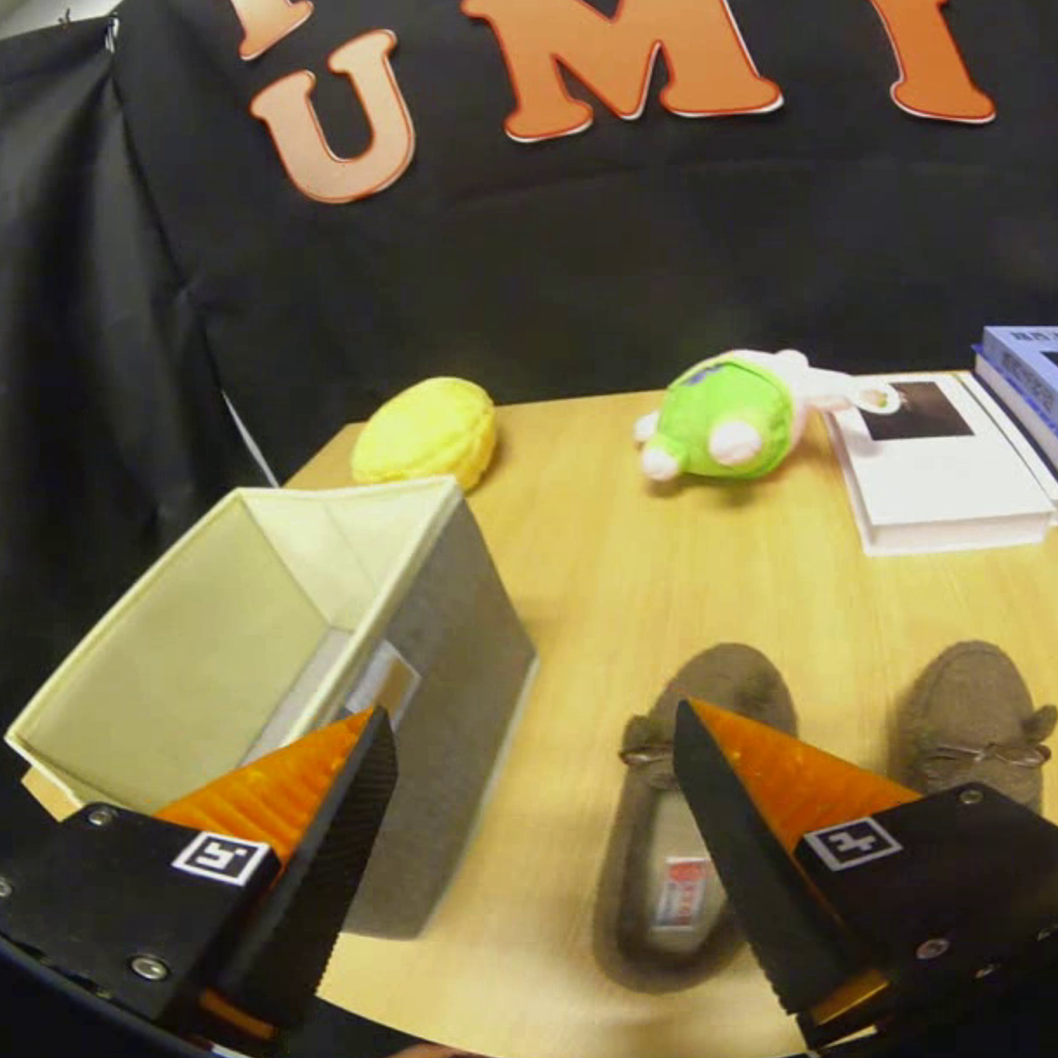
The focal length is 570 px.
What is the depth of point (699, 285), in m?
0.675
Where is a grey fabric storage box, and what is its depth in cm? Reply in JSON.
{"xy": [441, 647], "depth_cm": 25.8}
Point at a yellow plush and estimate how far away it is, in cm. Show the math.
Position in the image: (425, 434)
Opposite edges: (363, 428), (498, 436)
Size in the image = √((498 - 363)² + (436 - 428)²) = 135 px
True size ≈ 14.3 cm
Depth = focal length × true size / size in the image = 570 × 14.3 / 135 = 60.4 cm
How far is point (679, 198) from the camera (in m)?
0.617
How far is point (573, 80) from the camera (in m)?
0.555
